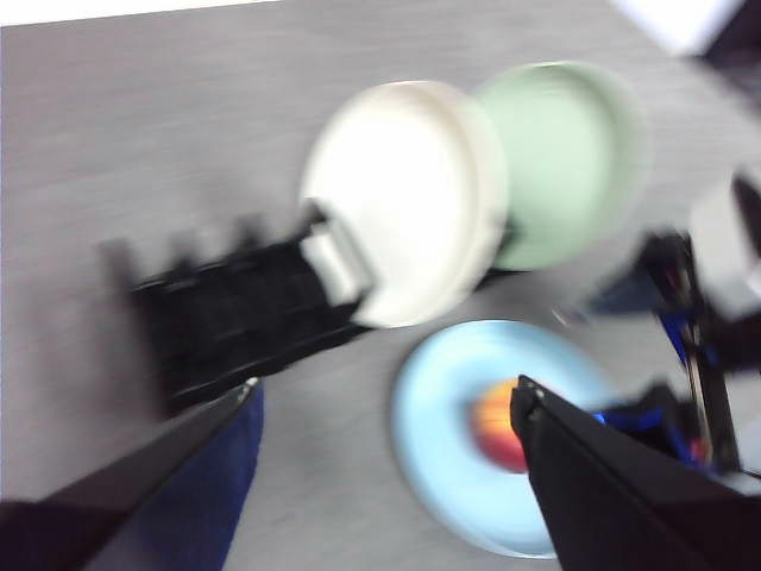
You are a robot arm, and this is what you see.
* **forward gap from the fingertips along the gripper's pointing direction to the rack near (239,314) (centimeters):** 30
* **the rack near (239,314) sideways distance from gripper (centimeters; use signs: + is left):** 13
* **the blue plate near (434,406) forward separation from fingertips along the gripper's pointing direction (centimeters):** 28
* **gripper-frame up/down to the blue plate near (434,406) (centimeters; count down as positive):** 19
* **the blue plate near (434,406) left-right offset from the fingertips (centimeters; count left as positive):** -4
